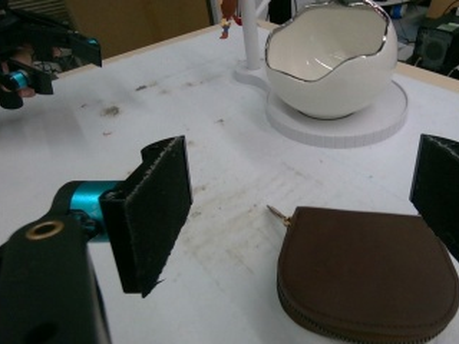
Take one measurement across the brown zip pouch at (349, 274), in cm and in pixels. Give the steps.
True size ~ 10.4 cm
Edge pixels: (277, 274), (456, 274)
Apparent size = 456 - 277 = 179 px
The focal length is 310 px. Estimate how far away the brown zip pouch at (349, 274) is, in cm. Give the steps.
Depth = focal length * true size / apparent size = 310 * 10.4 / 179 = 18.0 cm
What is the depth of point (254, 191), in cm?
28.0
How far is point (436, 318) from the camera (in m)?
0.162
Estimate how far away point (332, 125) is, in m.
0.327
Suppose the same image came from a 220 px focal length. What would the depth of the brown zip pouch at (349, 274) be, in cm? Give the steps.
Depth = focal length * true size / apparent size = 220 * 10.4 / 179 = 12.8 cm
